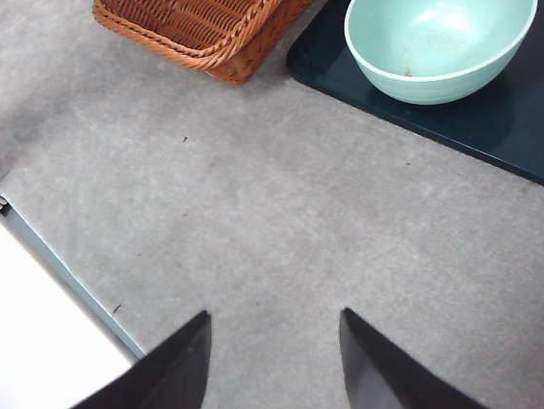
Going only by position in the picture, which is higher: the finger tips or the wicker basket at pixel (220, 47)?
the wicker basket at pixel (220, 47)
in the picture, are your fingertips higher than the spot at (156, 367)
yes
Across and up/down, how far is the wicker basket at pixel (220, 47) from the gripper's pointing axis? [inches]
left: 1.6 in, up: 2.9 in
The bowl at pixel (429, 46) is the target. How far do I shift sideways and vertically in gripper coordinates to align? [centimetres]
right: 12.3 cm, up: 7.4 cm
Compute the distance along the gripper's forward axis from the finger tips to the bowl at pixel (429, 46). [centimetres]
approximately 26.6 cm
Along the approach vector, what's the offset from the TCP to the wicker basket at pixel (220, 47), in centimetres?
approximately 25.9 cm
